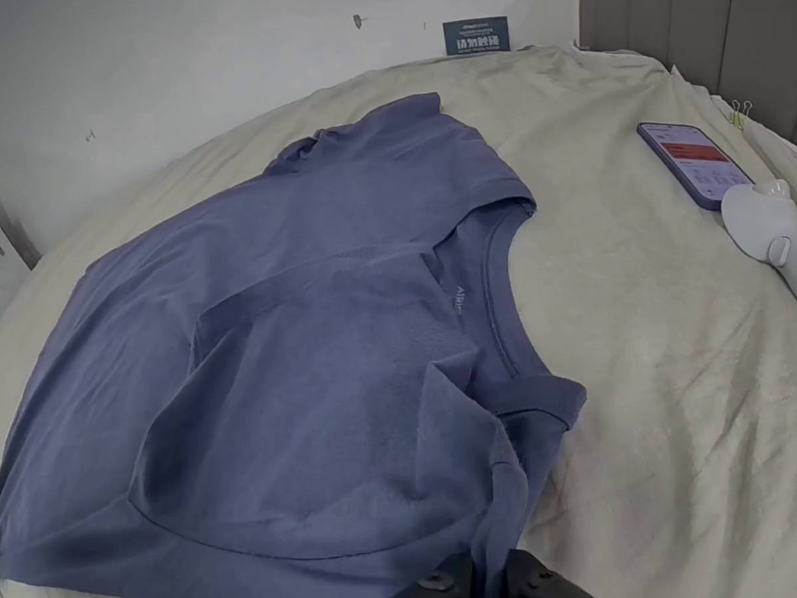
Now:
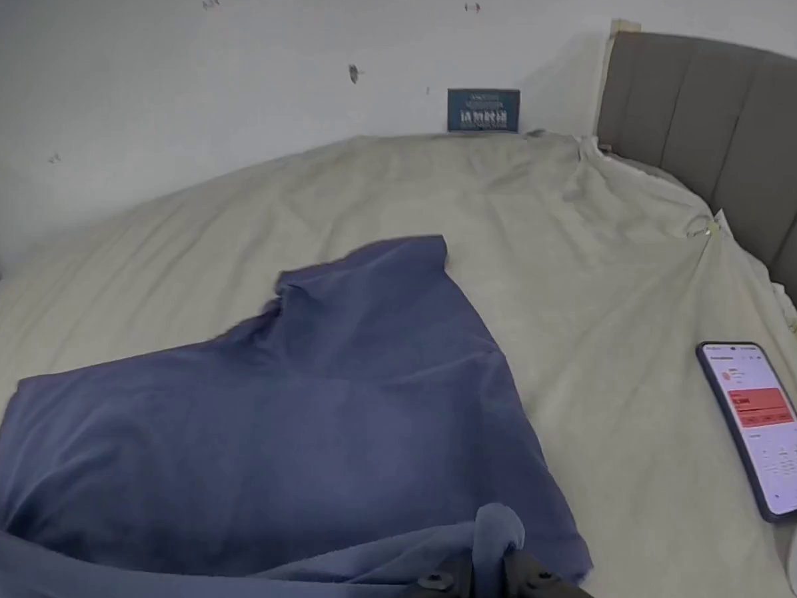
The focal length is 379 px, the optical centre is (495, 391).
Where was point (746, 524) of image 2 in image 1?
[681, 202]
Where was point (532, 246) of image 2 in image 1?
[508, 95]
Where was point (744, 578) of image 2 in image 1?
[682, 228]
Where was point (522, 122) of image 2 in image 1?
[512, 42]
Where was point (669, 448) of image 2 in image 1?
[606, 164]
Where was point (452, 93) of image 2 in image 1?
[446, 26]
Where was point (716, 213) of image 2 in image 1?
[669, 68]
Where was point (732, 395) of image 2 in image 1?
[664, 144]
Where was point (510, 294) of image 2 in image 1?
[487, 114]
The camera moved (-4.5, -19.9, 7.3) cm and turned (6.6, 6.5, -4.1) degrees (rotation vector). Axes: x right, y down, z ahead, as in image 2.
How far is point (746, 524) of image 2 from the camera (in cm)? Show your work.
Same point in image 1: (681, 202)
Lens distortion: too large to triangulate
Depth by eye ≈ 21.1 cm
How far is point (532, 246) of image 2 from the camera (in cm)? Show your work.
Same point in image 1: (508, 95)
Lens distortion: too large to triangulate
Depth by eye ≈ 39.1 cm
